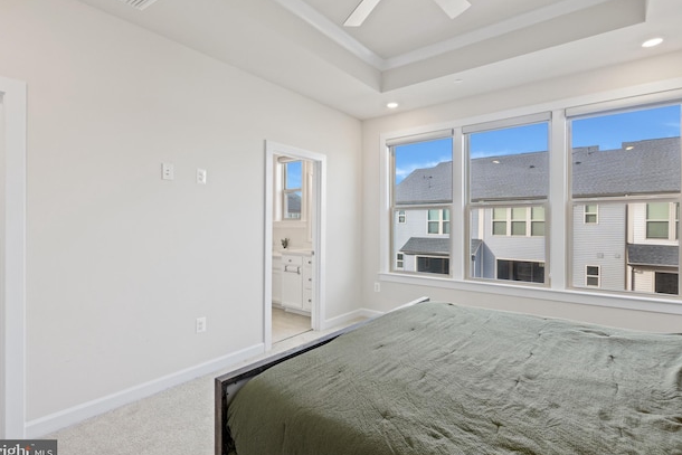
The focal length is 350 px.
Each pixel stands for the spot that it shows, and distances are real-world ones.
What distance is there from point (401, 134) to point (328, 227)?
147 centimetres

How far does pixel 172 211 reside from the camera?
2677mm

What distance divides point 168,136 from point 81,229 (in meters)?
0.89

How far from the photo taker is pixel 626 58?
2.95 meters

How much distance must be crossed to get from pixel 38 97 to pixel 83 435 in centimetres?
200

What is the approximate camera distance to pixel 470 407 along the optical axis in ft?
3.77

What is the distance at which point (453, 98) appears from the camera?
12.8ft

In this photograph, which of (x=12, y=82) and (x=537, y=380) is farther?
(x=12, y=82)

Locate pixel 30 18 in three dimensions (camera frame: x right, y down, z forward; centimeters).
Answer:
(-179, -120, 199)

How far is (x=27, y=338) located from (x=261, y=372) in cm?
158

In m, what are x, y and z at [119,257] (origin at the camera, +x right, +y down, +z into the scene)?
(-1.52, 0.21, 2.38)

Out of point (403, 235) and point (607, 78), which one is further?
point (403, 235)

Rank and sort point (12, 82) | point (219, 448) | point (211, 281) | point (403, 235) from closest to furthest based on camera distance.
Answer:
1. point (219, 448)
2. point (12, 82)
3. point (211, 281)
4. point (403, 235)

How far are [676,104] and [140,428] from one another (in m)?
4.62

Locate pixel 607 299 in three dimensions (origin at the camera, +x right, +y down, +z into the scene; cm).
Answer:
(234, 63, 308)

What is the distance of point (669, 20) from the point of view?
7.91 ft

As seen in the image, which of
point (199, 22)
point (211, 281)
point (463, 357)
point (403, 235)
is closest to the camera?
point (463, 357)

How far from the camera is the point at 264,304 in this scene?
3.42m

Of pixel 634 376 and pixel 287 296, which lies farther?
pixel 287 296

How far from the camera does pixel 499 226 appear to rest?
378cm

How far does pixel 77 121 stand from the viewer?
218 centimetres

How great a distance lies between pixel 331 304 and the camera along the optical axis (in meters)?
4.27

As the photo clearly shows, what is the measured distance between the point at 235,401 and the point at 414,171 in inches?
142
